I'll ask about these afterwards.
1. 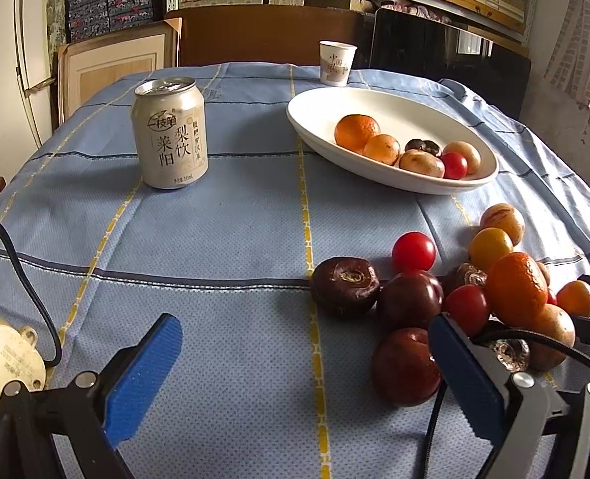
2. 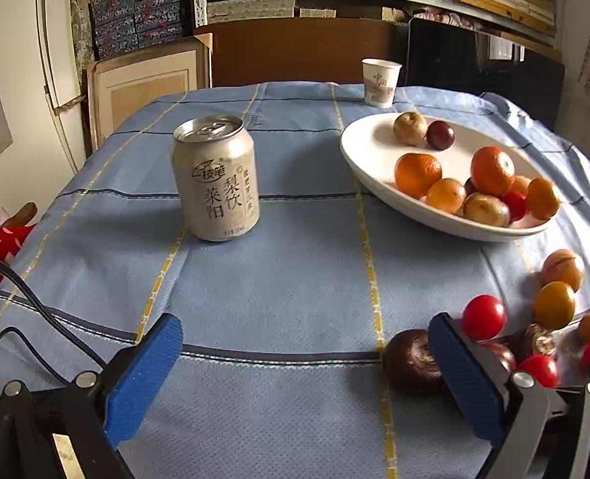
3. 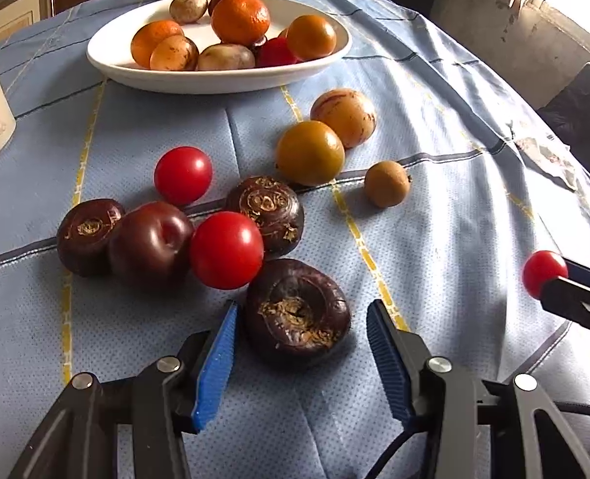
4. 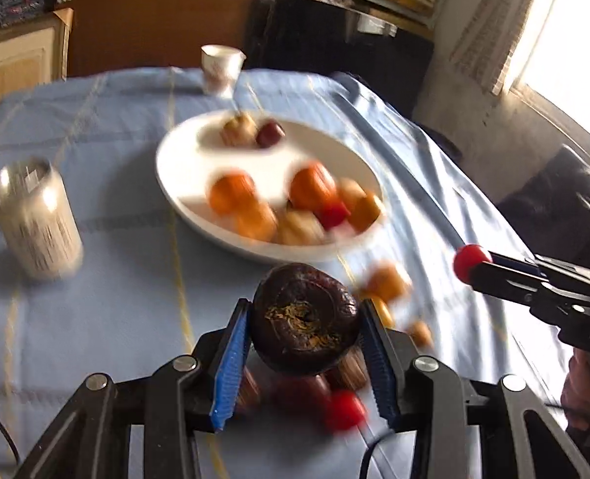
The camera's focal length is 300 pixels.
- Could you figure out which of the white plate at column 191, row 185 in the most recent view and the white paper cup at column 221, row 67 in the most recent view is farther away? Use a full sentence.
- When the white plate at column 191, row 185 in the most recent view and the white paper cup at column 221, row 67 in the most recent view are compared by camera distance, the farther is the white paper cup.
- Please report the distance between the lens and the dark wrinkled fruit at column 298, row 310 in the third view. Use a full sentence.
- The camera depth at the dark wrinkled fruit at column 298, row 310 in the third view is 11.4 centimeters.
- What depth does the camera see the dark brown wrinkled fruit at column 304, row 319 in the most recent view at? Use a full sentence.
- The dark brown wrinkled fruit at column 304, row 319 in the most recent view lies at roughly 10.9 centimeters from the camera.
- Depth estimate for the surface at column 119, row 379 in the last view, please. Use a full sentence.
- The estimated depth of the surface at column 119, row 379 in the last view from the camera is 16.9 centimeters.
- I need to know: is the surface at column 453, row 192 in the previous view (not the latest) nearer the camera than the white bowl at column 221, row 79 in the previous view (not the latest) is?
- No.
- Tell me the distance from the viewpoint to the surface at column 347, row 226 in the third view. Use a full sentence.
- The distance from the camera to the surface at column 347, row 226 in the third view is 16.4 centimeters.
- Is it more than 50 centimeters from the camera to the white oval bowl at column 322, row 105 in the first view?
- No.
